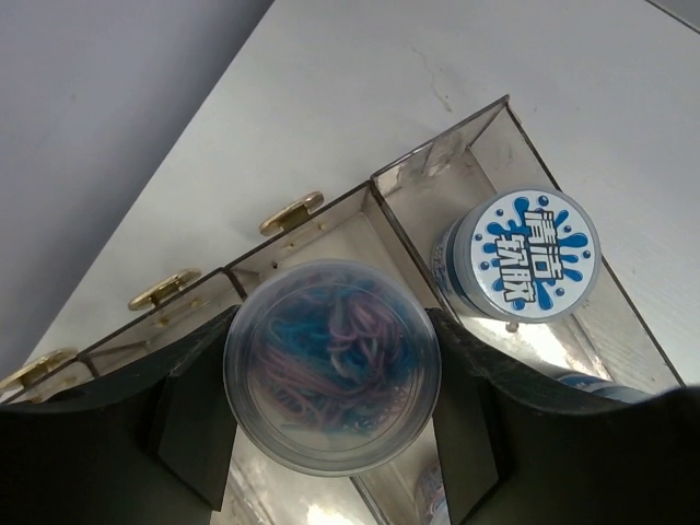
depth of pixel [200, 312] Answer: 25.7 cm
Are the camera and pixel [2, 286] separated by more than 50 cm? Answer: no
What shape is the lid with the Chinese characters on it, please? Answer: Round
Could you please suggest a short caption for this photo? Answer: Gripper holding a container above a divided box
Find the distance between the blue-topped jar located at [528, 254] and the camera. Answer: 19.2 cm
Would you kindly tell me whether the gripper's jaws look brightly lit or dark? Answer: Dark
